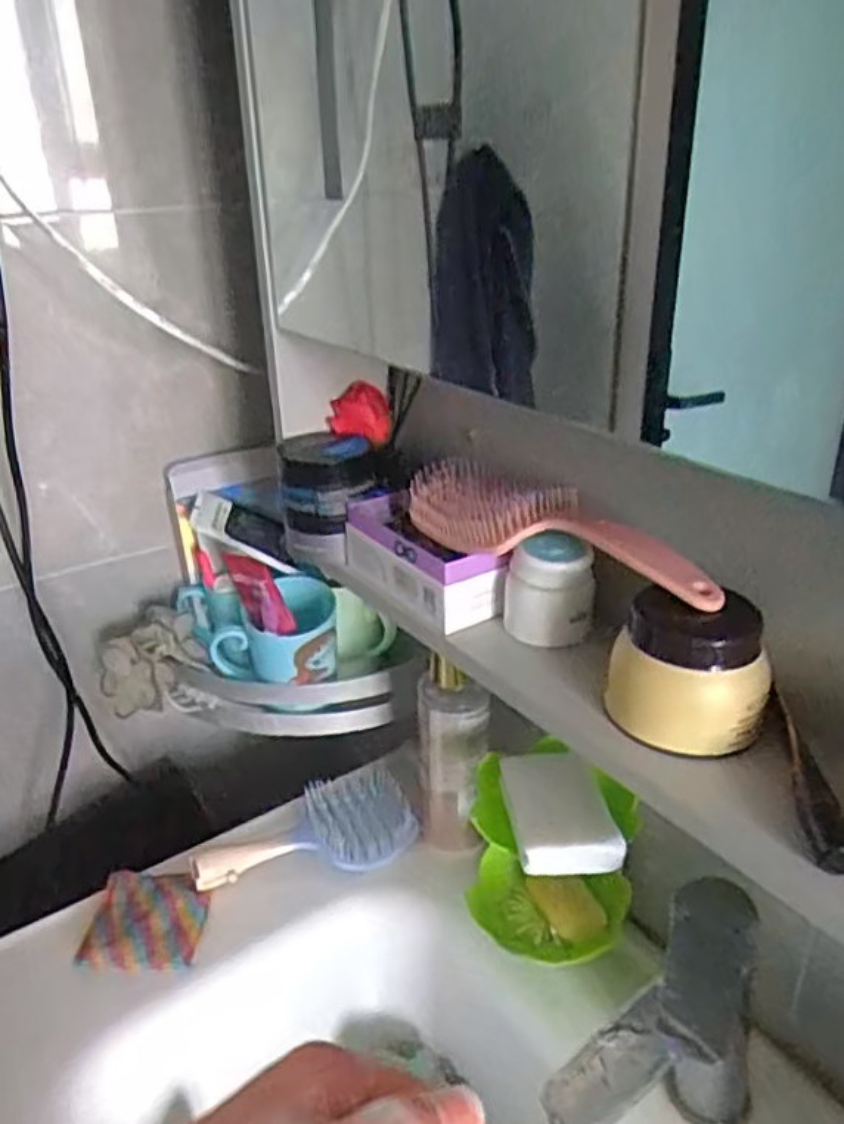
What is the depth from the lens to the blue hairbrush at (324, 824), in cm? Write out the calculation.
Edge pixels: (190, 871), (412, 805)
True span across the line of sight ≈ 20.2 cm
Span in the image = √((412 - 190)² + (871 - 805)²) = 232 px
Focal length ≈ 830 px
Depth = focal length × true span / span in the image = 830 × 20.2 / 232 = 72.3 cm
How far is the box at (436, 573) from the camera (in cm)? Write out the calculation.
Edge pixels: (346, 518), (501, 613)
True span across the line of sight ≈ 12.6 cm
Span in the image = √((501 - 346)² + (613 - 518)²) = 182 px
Depth = focal length × true span / span in the image = 830 × 12.6 / 182 = 57.5 cm
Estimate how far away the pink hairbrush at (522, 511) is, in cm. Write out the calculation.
Edge pixels: (407, 511), (723, 591)
True span across the line of sight ≈ 19.8 cm
Span in the image = √((723 - 407)² + (591 - 511)²) = 326 px
Depth = focal length × true span / span in the image = 830 × 19.8 / 326 = 50.4 cm
